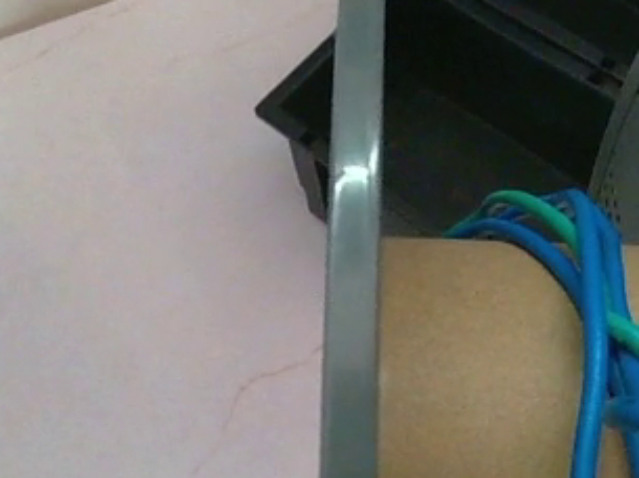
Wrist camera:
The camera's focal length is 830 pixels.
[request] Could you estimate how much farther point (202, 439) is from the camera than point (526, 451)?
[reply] 318 mm.
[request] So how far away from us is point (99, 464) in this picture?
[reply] 429 mm.
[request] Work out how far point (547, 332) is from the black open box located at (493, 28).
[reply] 339 mm.
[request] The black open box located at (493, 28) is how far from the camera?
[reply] 431 mm.
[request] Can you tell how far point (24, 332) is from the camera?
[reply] 471 mm.
